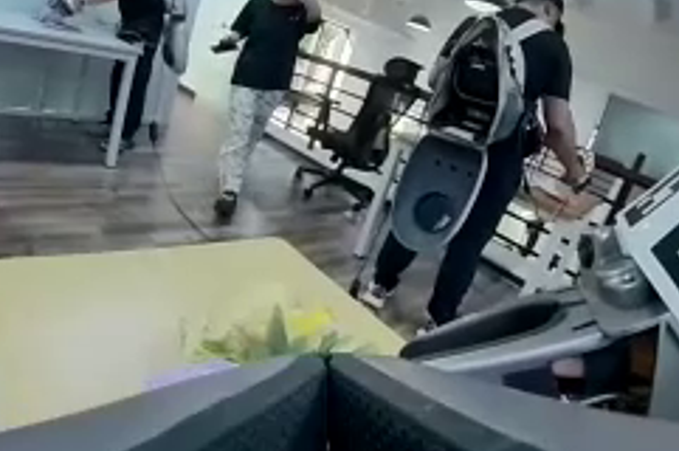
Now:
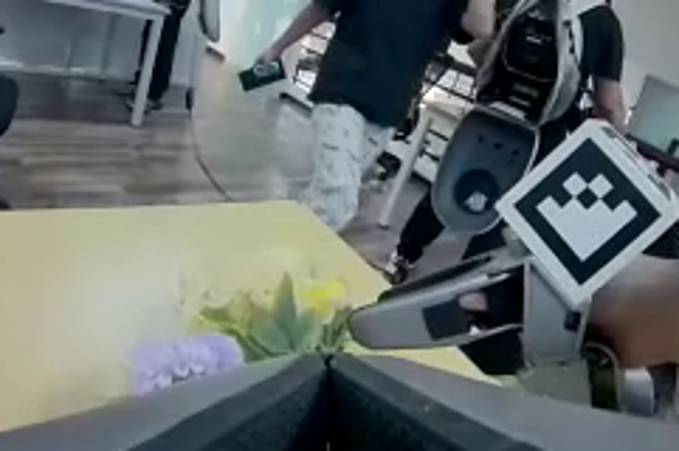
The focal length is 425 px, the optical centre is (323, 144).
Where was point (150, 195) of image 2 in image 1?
[126, 235]
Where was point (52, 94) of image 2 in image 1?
[25, 135]
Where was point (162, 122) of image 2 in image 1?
[134, 161]
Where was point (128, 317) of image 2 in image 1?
[131, 352]
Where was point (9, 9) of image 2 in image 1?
out of view
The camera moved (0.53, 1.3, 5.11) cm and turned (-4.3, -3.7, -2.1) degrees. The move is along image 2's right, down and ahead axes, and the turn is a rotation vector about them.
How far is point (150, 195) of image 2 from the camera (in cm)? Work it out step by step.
Match in image 1: (126, 235)
Lens distortion: too large to triangulate
Depth ≈ 204.8 cm
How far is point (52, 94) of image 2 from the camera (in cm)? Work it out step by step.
Match in image 1: (25, 135)
Lens distortion: too large to triangulate
Depth ≈ 274.0 cm
